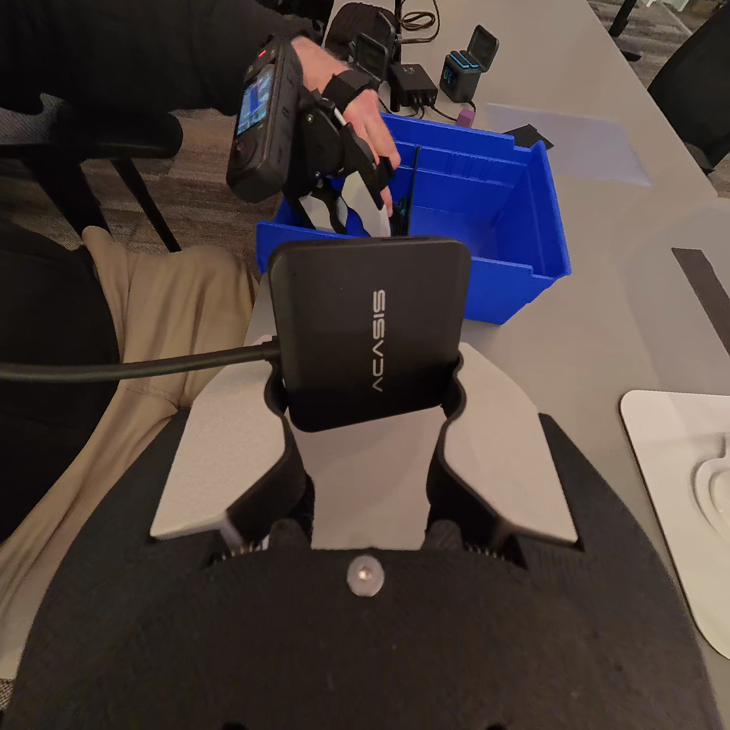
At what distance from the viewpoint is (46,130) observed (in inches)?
12.98

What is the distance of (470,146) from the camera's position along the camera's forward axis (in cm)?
37.6

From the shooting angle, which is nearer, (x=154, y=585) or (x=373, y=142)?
(x=154, y=585)

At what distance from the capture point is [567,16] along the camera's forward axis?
888mm

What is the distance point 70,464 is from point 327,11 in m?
2.166

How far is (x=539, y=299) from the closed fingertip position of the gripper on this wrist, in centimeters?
34.1

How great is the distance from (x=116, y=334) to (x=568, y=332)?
0.505 metres

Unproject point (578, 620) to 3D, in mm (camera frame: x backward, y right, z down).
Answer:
(-45, 31, 38)

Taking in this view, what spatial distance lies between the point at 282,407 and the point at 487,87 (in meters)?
0.871

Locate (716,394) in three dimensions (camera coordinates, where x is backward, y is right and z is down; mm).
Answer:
(-348, 400, 34)

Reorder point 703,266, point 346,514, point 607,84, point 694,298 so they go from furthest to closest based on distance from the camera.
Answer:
point 607,84
point 703,266
point 694,298
point 346,514

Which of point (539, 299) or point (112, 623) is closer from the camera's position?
point (112, 623)

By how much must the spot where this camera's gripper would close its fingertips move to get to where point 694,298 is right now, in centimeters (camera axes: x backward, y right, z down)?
(-27.1, 44.6, -8.0)

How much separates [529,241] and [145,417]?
0.452 meters

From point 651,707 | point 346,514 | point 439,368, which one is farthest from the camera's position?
point 346,514

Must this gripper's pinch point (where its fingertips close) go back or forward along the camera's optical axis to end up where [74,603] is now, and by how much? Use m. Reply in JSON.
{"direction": "back", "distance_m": 0.095}

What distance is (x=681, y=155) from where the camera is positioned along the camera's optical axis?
1.937 feet

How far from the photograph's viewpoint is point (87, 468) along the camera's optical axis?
10.11 inches

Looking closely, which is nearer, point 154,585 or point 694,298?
point 154,585

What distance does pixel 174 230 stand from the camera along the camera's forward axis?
4.306ft

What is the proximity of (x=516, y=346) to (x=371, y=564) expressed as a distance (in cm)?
35.6

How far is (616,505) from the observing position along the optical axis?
0.064m

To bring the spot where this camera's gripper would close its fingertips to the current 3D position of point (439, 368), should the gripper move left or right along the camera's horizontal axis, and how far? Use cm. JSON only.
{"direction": "right", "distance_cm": 2.6}

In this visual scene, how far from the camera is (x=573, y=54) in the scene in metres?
0.770

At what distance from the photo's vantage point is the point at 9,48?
10.33 inches

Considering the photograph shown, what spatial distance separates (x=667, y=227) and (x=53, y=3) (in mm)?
773

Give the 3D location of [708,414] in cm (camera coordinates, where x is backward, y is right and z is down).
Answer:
(-33.2, 37.2, 5.3)
